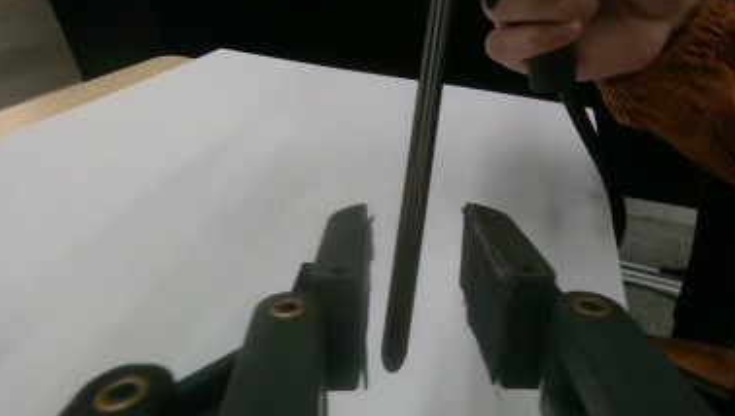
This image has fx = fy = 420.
- pixel x=261, y=317 camera distance (cm): 6.7
- pixel x=454, y=164/pixel x=479, y=107 farther from lens: pixel x=479, y=107
- range to pixel x=494, y=304 (cm): 8.1
- camera depth of pixel x=607, y=339 (cm): 6.2
- dist pixel x=489, y=310 to pixel x=607, y=339 (cm): 2.5
- farther of pixel x=489, y=310 and pixel x=280, y=210: pixel x=280, y=210
